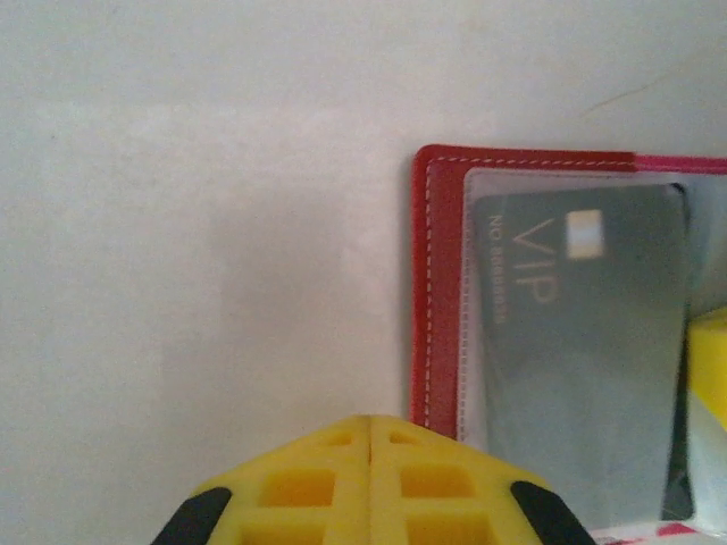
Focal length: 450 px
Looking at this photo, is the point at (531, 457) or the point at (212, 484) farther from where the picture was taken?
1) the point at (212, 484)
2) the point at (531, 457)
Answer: 2
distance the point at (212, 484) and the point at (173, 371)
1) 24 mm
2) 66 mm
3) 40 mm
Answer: 3
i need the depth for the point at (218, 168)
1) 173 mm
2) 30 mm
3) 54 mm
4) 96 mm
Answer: 4
